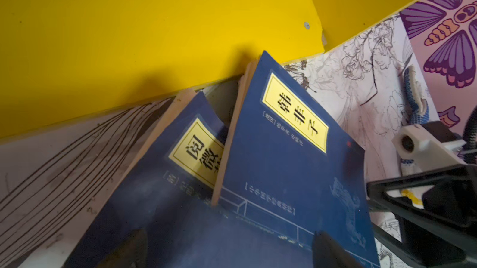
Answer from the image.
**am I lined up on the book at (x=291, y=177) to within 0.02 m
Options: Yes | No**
No

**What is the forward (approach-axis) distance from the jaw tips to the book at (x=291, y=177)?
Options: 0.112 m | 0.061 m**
0.061 m

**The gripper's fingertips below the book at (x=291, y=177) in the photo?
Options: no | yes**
yes

